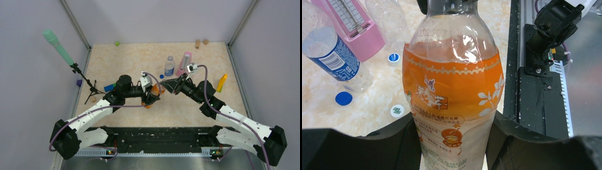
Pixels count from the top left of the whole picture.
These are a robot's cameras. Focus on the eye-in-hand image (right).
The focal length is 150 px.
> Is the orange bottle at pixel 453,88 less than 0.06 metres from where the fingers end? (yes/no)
No
